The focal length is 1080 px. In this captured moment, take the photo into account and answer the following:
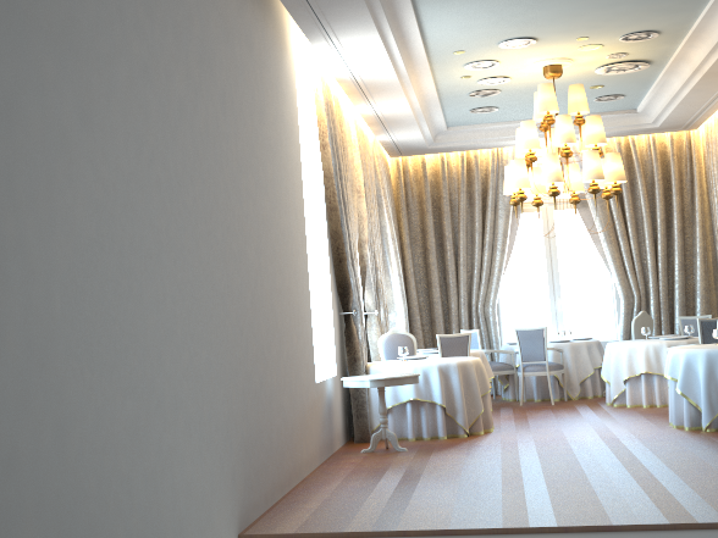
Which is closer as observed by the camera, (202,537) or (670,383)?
(202,537)

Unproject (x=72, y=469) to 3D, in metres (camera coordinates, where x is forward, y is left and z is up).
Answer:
(4.50, 1.19, -0.83)

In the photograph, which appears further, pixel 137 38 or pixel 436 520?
pixel 436 520

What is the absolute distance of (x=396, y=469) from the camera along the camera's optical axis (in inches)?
391

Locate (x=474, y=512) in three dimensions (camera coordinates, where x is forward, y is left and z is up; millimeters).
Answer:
(7542, -773, -1647)

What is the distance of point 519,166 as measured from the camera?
42.4ft

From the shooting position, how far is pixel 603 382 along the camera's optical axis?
16.5 meters

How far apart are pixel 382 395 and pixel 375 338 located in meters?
3.43

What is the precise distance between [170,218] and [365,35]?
4.78m

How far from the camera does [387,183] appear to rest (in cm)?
1735

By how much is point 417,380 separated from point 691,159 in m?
8.76

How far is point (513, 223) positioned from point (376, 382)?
25.9 feet

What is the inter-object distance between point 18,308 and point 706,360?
8.92 m

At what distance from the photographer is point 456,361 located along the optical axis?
12.3 m

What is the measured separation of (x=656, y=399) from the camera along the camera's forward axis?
47.4 feet

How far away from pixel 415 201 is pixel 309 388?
8736mm

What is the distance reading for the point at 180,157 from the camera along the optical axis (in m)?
6.41

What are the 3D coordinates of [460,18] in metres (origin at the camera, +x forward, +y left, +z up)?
(10.96, -1.03, 2.54)

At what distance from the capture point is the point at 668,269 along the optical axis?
17993mm

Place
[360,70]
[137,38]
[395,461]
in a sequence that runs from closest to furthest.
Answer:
[137,38] < [395,461] < [360,70]

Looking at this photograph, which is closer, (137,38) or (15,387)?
(15,387)

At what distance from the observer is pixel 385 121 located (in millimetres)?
14919

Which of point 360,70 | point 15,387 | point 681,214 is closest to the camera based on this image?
point 15,387
